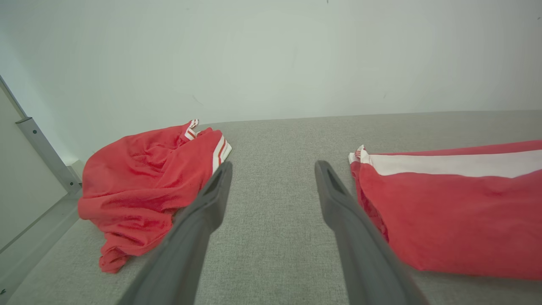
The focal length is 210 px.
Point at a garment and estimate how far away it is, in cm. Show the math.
Position in the image: (147, 173)
Endpoints: (92, 221), (223, 136)
Size in pixels = sqrt((223 - 92)^2 + (221 - 136)^2) = 156 px
Real size ≈ 21.8 cm
Distance = focal length * real size / size in pixels = 210 * 21.8 / 156 = 29.3 cm
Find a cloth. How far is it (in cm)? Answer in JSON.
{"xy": [450, 201], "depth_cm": 21.4}
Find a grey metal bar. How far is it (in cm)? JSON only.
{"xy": [38, 140], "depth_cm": 68.8}
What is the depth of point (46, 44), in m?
0.599
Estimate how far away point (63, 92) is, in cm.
67.6
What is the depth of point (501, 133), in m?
0.348
